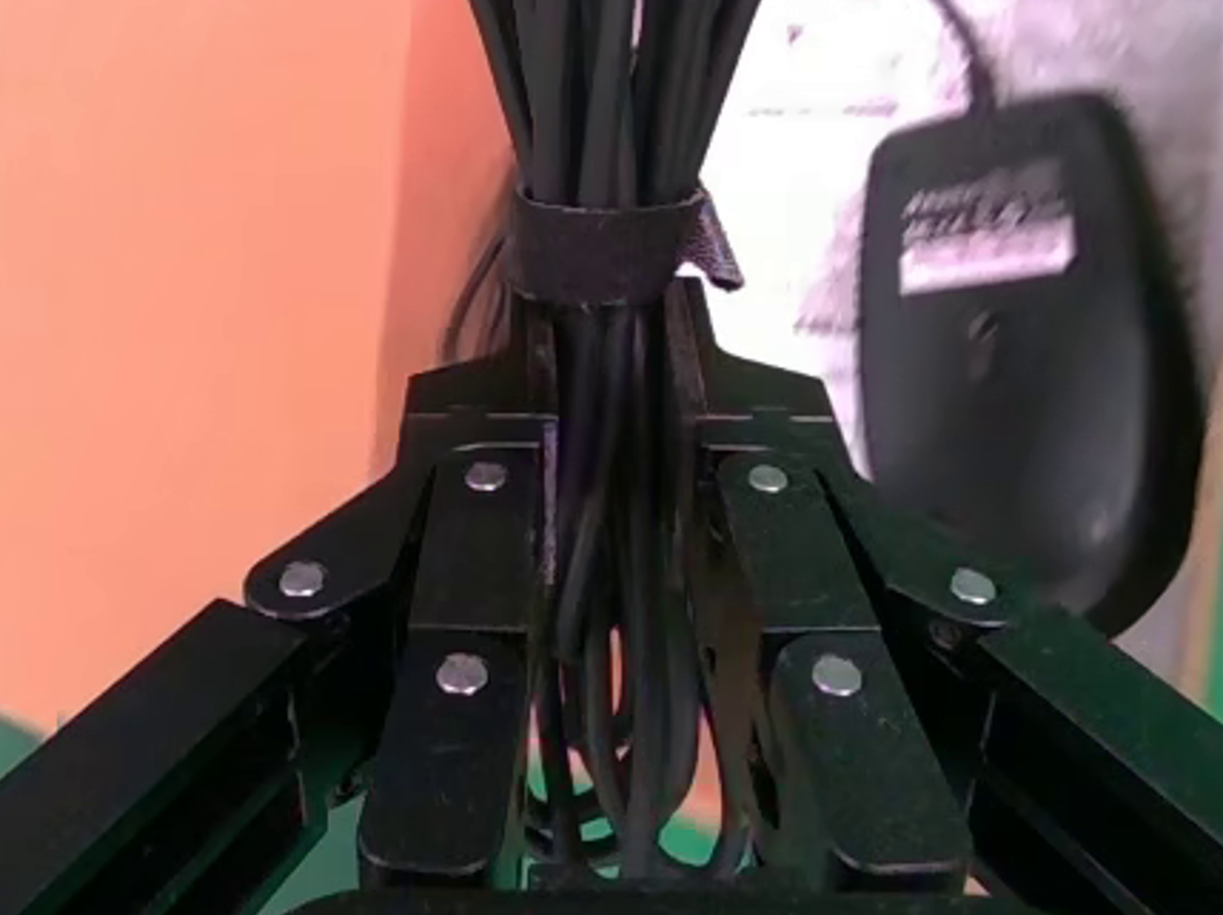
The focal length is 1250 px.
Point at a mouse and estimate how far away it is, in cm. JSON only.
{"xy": [1027, 366], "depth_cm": 23.7}
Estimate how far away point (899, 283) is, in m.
0.257
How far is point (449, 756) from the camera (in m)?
0.088
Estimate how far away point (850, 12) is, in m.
0.276
